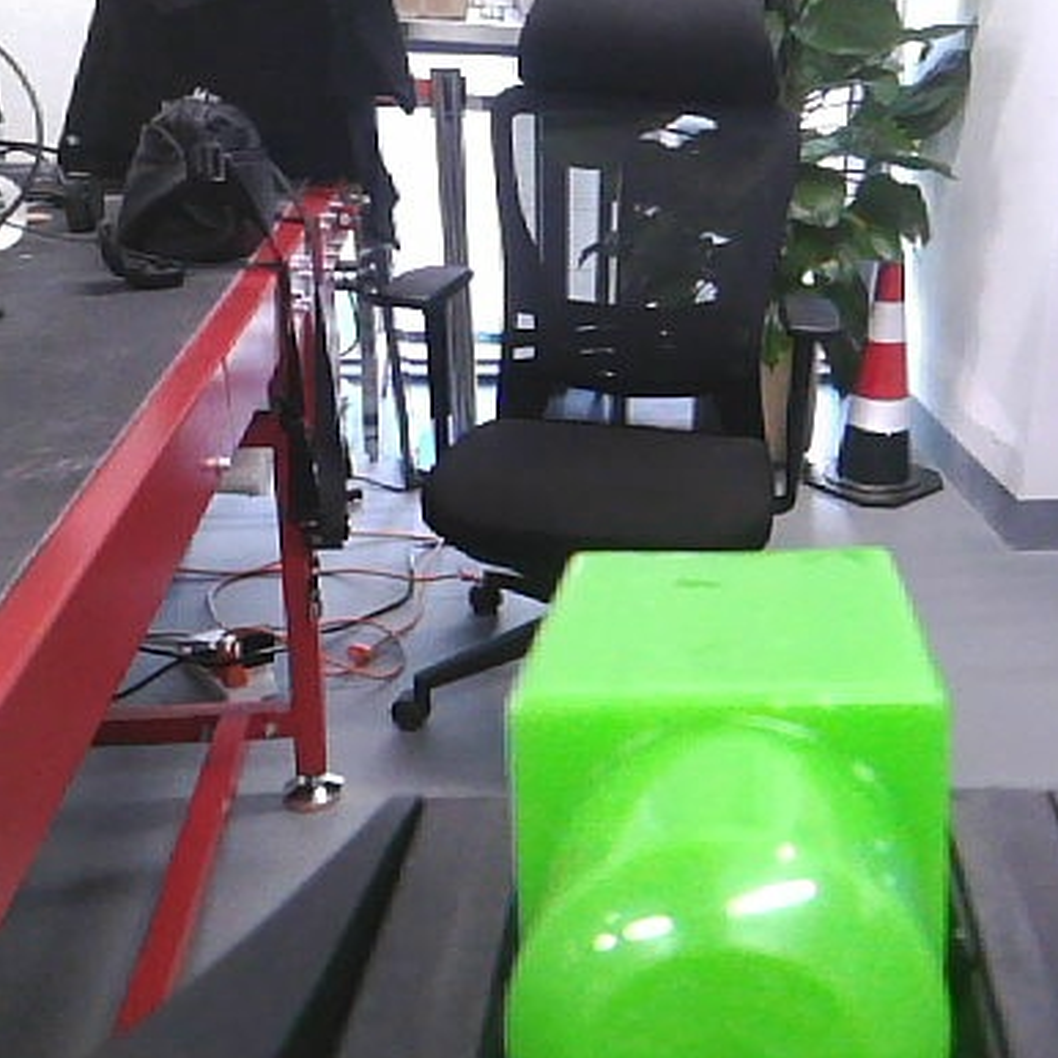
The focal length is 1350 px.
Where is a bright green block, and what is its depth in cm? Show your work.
Position in the image: (719, 692)
Edge pixels: (516, 881), (952, 881)
Apparent size = 952 - 516 = 436 px
Physical size: about 3.0 cm
Distance from the camera = focal length * physical size / apparent size = 1350 * 3.0 / 436 = 9.3 cm
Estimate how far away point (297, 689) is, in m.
2.040
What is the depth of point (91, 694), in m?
0.800
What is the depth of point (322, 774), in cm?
208.2
